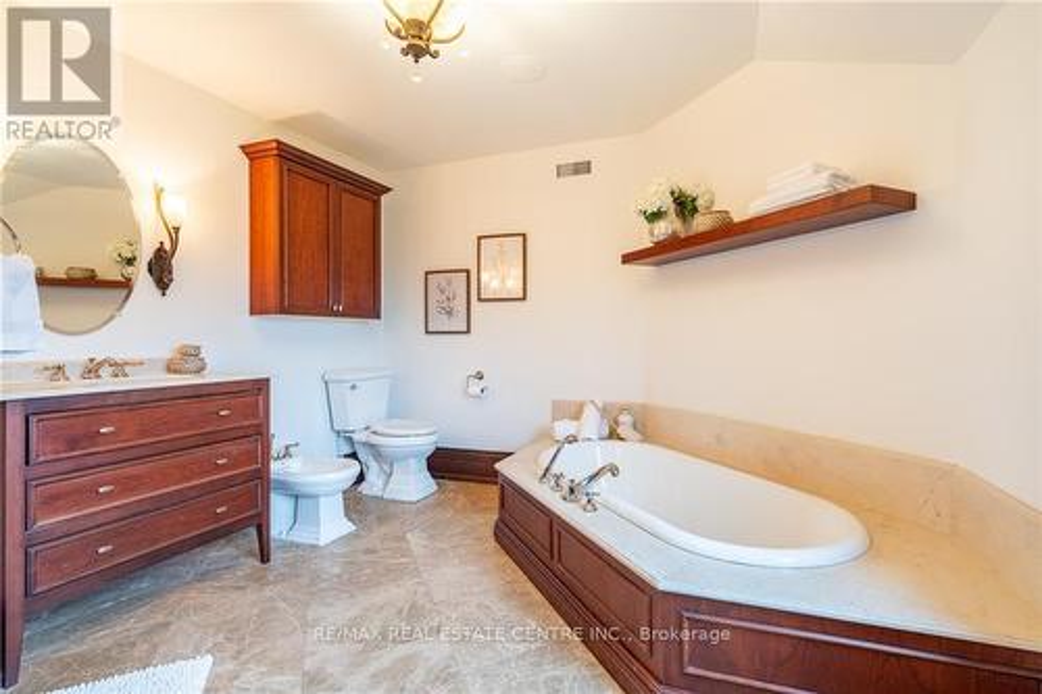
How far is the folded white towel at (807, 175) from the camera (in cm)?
193.2
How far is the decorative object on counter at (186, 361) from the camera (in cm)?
240.2
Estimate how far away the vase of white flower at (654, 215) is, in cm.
275.4
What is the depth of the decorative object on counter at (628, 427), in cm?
316.8
